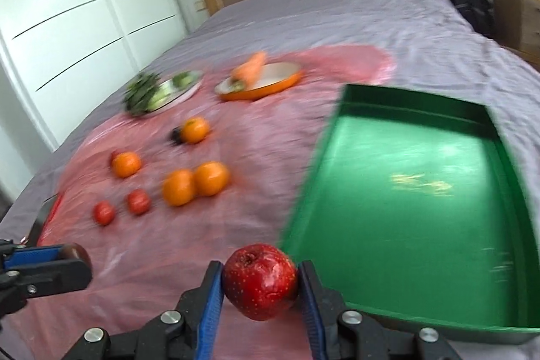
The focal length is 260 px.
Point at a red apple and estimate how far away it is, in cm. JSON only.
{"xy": [261, 288], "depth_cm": 9.7}
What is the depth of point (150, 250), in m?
0.249
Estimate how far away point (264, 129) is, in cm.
32.8
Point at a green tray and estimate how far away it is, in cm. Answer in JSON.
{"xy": [416, 212], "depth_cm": 20.5}
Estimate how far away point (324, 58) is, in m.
0.449
